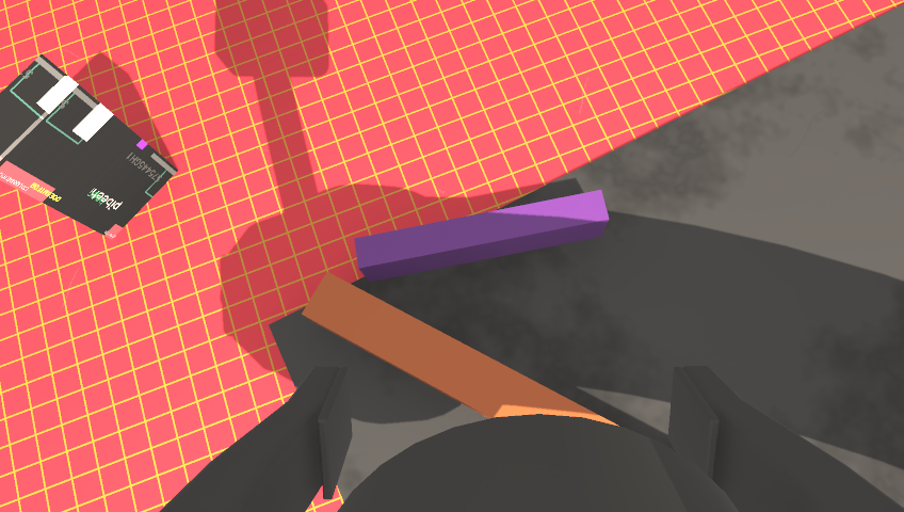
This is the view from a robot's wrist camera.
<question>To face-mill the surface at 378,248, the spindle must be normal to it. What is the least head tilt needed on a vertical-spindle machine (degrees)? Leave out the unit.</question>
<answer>0</answer>
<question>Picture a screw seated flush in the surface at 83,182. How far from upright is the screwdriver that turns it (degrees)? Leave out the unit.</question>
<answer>90</answer>
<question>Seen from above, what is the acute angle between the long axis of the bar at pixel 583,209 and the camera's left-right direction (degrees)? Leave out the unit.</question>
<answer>10</answer>
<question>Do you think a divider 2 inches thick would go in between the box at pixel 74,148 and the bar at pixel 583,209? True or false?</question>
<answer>True.</answer>
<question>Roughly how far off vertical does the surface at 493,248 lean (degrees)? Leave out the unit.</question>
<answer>0</answer>
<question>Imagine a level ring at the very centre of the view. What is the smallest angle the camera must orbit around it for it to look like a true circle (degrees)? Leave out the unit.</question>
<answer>17</answer>
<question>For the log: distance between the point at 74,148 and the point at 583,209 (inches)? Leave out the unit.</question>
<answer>7</answer>
